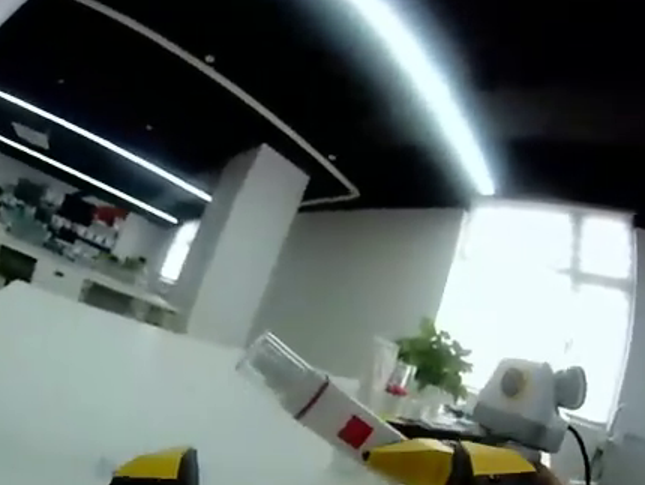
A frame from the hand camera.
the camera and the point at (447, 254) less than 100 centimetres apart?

No.

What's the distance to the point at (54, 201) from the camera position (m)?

Around 3.742 metres.

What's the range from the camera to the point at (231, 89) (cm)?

The depth is 244.5 centimetres.

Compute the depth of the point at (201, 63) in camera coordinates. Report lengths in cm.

Somewhere near 218.3 centimetres.

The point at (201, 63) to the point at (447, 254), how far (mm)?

About 2721 millimetres apart.

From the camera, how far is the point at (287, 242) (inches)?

It's 165.5 inches away.

